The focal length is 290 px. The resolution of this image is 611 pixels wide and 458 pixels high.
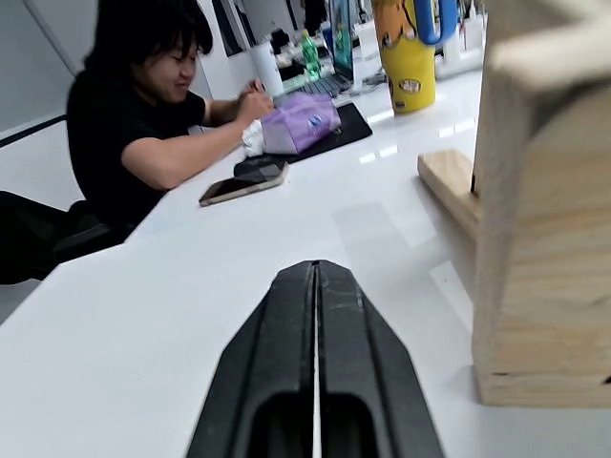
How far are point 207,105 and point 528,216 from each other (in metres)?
1.06

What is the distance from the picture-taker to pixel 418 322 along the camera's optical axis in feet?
0.55

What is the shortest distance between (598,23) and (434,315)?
0.14 metres

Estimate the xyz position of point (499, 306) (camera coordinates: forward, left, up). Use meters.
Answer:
(0.093, -0.060, -0.018)

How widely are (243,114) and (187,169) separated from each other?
0.661 ft

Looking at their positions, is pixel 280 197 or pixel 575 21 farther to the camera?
pixel 280 197

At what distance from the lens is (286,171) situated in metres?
0.44

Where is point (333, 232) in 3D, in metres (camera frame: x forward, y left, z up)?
(0.272, -0.021, 0.016)

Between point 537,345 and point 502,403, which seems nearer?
point 537,345

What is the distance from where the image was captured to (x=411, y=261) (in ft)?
0.68

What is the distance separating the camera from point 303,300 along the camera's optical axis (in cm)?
7.2

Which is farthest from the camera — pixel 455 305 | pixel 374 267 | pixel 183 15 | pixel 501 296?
pixel 183 15

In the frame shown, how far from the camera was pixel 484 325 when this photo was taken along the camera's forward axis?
0.352 feet

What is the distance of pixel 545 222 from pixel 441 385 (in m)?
0.10

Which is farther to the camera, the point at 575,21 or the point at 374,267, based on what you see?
the point at 374,267

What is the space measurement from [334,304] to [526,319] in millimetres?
68

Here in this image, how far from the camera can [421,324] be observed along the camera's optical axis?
6.57 inches

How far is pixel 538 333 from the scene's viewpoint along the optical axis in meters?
0.10

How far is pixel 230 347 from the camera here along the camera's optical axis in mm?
63

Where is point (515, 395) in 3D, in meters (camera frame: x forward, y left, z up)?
(0.117, -0.082, -0.059)

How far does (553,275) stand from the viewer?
0.08 meters

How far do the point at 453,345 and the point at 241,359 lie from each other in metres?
0.13

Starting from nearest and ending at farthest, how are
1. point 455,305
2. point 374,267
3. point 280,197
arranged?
point 455,305 → point 374,267 → point 280,197
